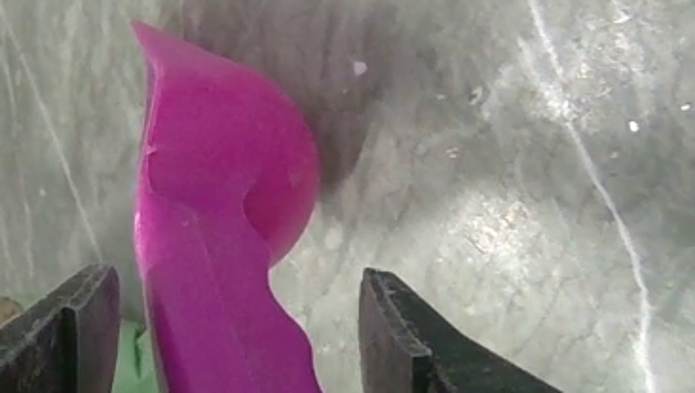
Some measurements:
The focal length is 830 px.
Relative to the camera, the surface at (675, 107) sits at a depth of 15 cm.
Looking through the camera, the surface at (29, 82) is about 36 cm away.
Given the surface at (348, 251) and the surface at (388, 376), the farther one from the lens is the surface at (348, 251).
